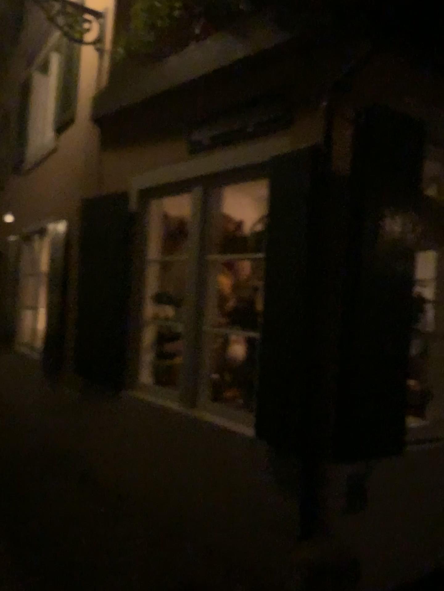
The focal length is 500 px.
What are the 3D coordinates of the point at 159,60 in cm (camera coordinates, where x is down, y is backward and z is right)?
(-162, -355, -43)

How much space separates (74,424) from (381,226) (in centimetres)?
331

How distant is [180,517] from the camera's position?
3223mm

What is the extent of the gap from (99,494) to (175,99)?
9.59 feet

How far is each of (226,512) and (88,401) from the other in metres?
1.86

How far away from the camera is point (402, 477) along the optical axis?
2.67 m

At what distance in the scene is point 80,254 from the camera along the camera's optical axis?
14.3ft

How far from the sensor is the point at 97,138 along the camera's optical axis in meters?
4.45

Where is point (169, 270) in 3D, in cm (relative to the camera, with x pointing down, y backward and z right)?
(-16, -420, -44)

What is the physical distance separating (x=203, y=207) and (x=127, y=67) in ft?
5.00

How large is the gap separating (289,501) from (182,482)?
2.93ft

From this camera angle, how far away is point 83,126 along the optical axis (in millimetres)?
4809

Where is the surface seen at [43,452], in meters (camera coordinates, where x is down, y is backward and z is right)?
(1.53, -4.71, -1.66)

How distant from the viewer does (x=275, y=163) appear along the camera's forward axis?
2.76 metres

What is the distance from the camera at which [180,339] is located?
11.5 feet

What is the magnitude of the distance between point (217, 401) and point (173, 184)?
1.54m

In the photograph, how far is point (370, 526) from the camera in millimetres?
2523

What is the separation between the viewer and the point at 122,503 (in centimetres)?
360
